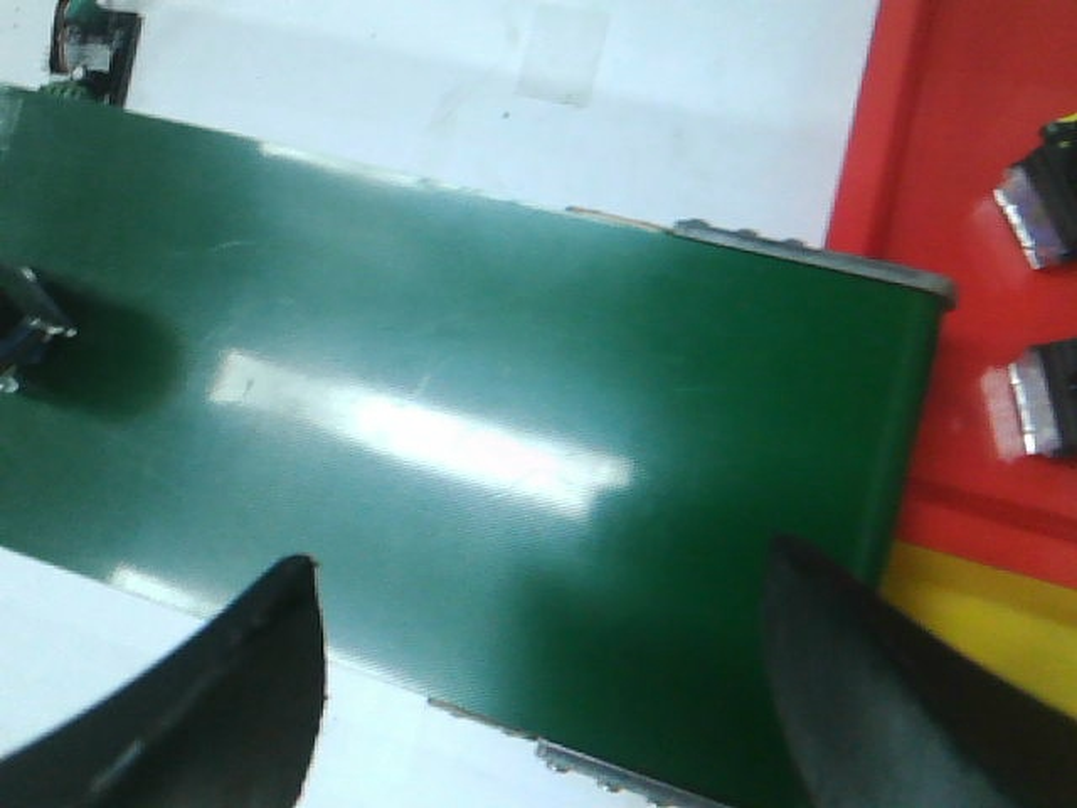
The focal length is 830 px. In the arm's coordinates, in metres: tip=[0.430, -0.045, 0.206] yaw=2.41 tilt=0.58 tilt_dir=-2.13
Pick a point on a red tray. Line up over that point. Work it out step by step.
Red tray: pixel (966, 76)
Going straight down, the gripper lands at: (601, 585)
Error right in the image ≈ 0.137 m
Error up in the image ≈ 0.178 m
Image right, in the arm's axes = (cos(yaw), sin(yaw)) = (cos(2.41), sin(2.41)) = (-0.744, 0.668)
Image up, in the arm's axes = (-sin(yaw), cos(yaw)) = (-0.668, -0.744)
Move = error right · image right + error up · image up = 0.137 · (-0.744, 0.668) + 0.178 · (-0.668, -0.744) = (-0.221, -0.041) m
Goal = tip + move = (0.430, -0.045) + (-0.221, -0.041) = (0.209, -0.086) m
Distance to move = √((-0.221)² + (-0.041)²) = 0.225 m
Already lined up (within 0.02 m)? 0.225 ≥ 0.02, so no
